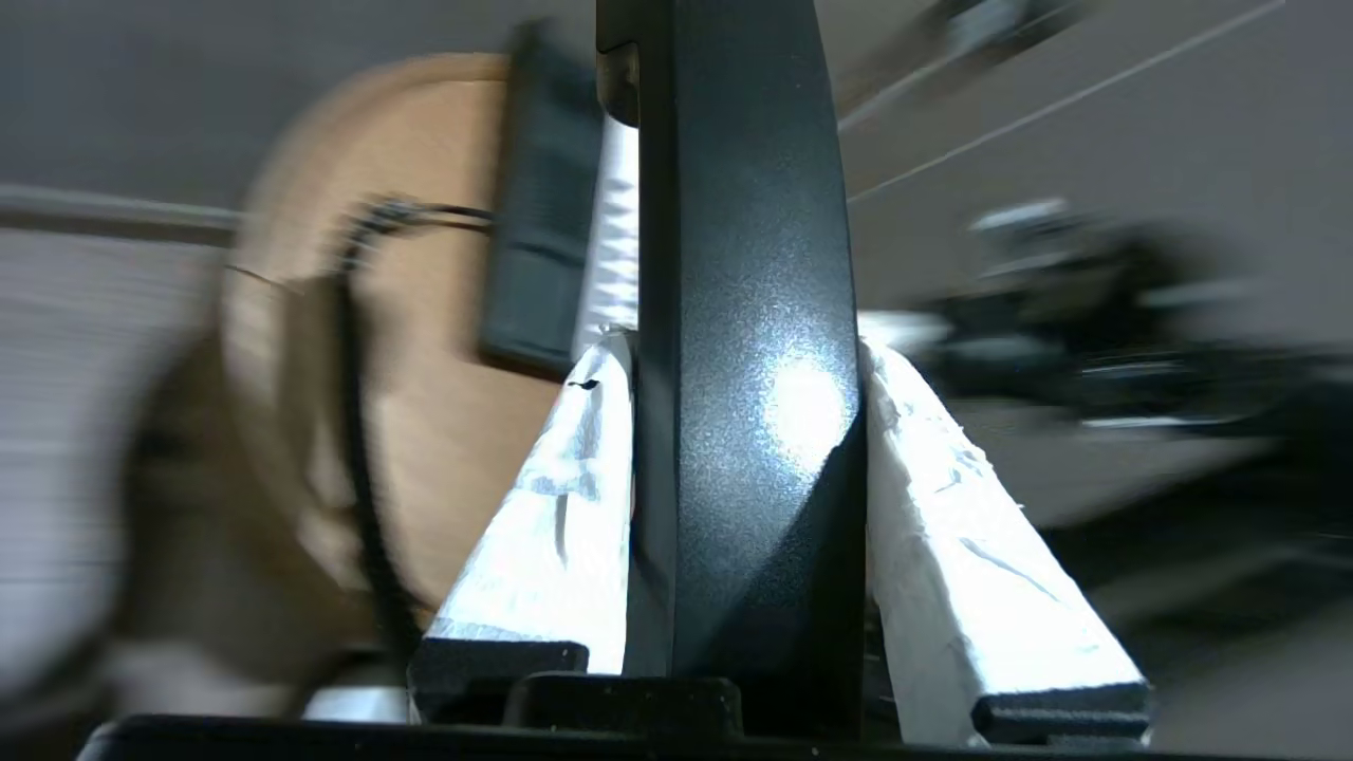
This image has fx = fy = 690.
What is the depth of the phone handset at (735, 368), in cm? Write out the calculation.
True span ≈ 3.2 cm
Edges: (637, 373), (858, 363)
Apparent span = √((858 - 637)² + (373 - 363)²) = 221 px
Distance = focal length · true span / apparent span = 690 · 3.2 / 221 = 10.0 cm
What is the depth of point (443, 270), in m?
0.396
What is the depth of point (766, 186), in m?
0.104
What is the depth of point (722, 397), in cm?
9.4
